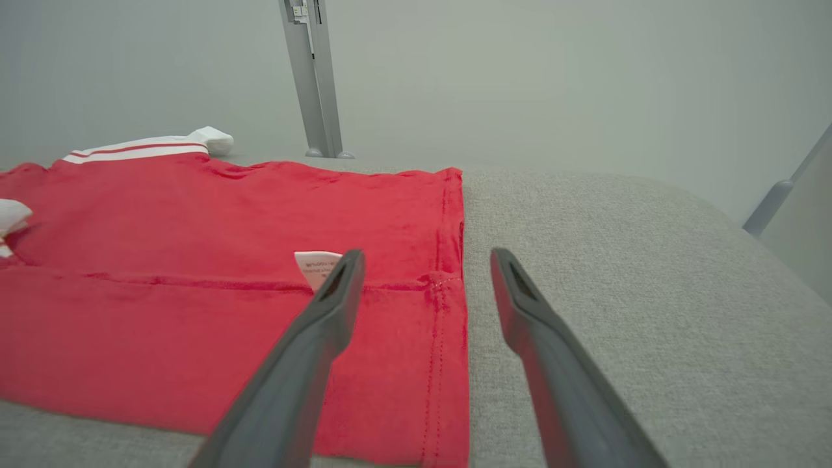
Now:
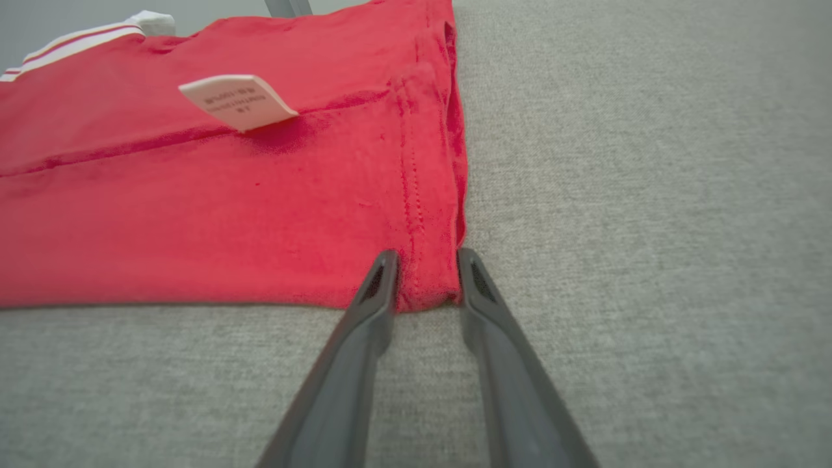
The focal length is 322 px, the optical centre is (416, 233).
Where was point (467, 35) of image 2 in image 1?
[471, 221]
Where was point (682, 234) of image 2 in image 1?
hidden
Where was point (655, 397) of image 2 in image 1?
out of view
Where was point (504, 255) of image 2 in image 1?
[489, 433]
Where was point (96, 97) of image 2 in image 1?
[169, 218]
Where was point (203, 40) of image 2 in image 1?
[263, 180]
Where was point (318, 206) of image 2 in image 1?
[356, 370]
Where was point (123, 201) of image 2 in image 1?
[199, 337]
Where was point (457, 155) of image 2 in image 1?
[460, 339]
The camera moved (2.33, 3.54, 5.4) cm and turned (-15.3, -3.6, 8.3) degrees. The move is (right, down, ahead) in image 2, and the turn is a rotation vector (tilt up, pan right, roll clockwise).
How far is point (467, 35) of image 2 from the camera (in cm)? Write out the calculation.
In image 1: (471, 221)
Lens distortion: small
With the camera's turn undone = (471, 221) rotated by (15.3, 3.6, -8.3) degrees = (487, 121)
Parallax in y = 121 - 35 = 86 px
Pixels from centre = 121 - 233 = -112 px
Depth = (focal length * move down - pixels from centre * move ahead) / parallax = (322 * 3.54 - (-112) * 5.4) / 86 = (1139.88 - (-604.8)) / 86 = 1744.68 / 86 = 20.3 cm
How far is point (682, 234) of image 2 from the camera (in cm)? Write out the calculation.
In image 1: hidden, so can't triangulate
Estimated depth: about 10.0 cm
